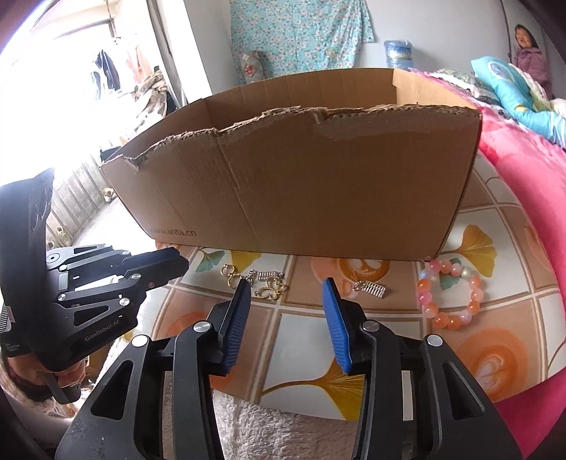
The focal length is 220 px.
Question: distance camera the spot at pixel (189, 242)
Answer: about 21cm

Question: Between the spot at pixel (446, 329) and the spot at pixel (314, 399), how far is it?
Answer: about 10cm

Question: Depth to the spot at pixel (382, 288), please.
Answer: about 14cm

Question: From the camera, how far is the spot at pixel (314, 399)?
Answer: about 10cm

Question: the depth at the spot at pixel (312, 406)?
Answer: about 10cm

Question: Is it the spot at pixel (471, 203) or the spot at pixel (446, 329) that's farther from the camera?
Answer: the spot at pixel (471, 203)

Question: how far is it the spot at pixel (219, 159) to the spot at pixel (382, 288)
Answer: about 14cm

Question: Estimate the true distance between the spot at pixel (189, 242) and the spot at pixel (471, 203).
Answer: about 29cm

